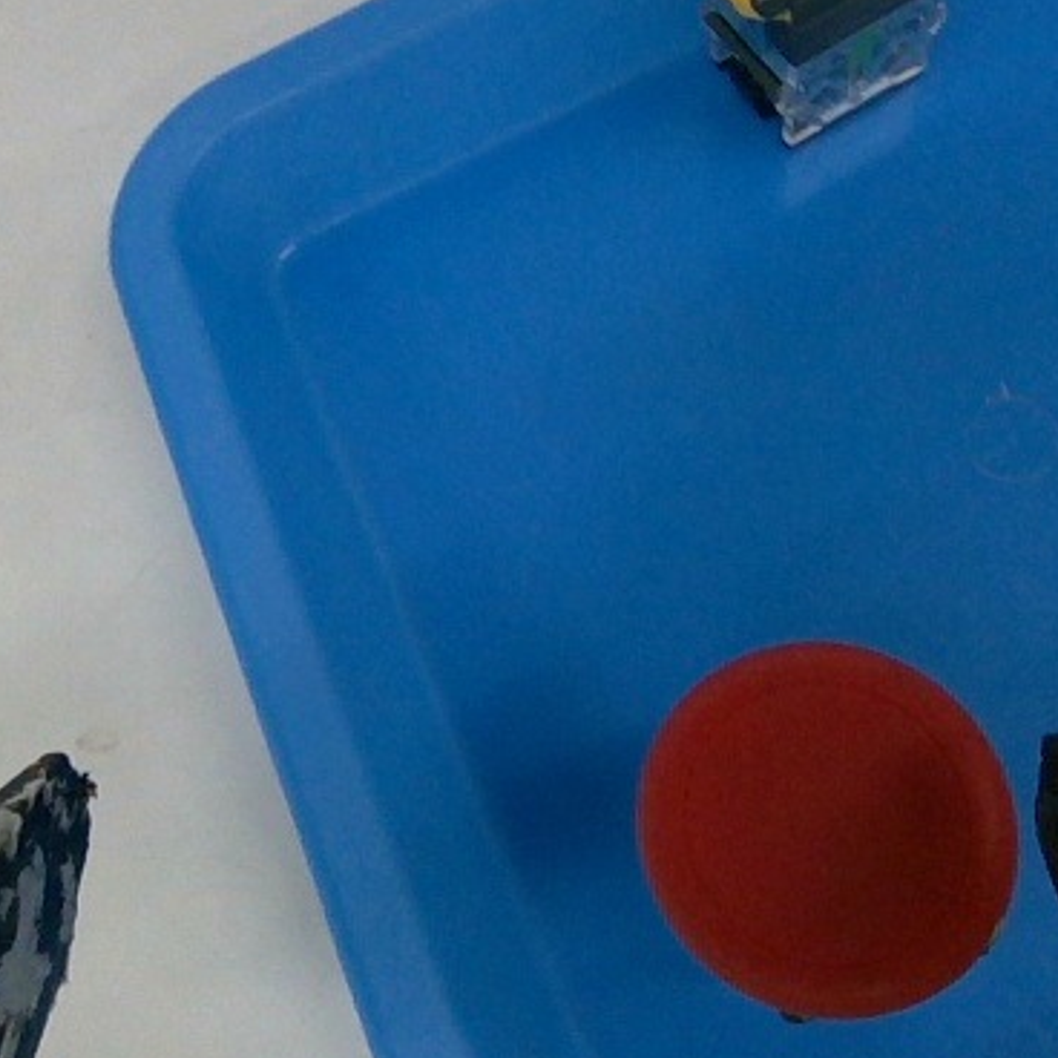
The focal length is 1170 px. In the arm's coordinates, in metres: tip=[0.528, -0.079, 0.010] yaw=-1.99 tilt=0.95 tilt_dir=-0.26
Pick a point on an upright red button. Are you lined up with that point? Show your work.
Upright red button: at (829, 829)
Spot straight below the gripper: (612, 819)
Offset right in the image ~ 0.022 m
Offset up in the image ~ -0.002 m
Image right, in the arm's axes = (cos(yaw), sin(yaw)) = (cos(-1.99), sin(-1.99)) = (-0.407, -0.913)
Image up, in the arm's axes = (-sin(yaw), cos(yaw)) = (0.913, -0.407)
Move = offset right * image right + offset up * image up = 0.022 * (-0.407, -0.913) + (-0.002) * (0.913, -0.407) = (-0.011, -0.019) m
New position = tip + move = (0.528, -0.079) + (-0.011, -0.019) = (0.517, -0.098) m
Distance to move = sqrt((-0.011)**2 + (-0.019)**2) = 0.022 m
Lined up (within 0.02 m)? 0.022 >= 0.02, so no
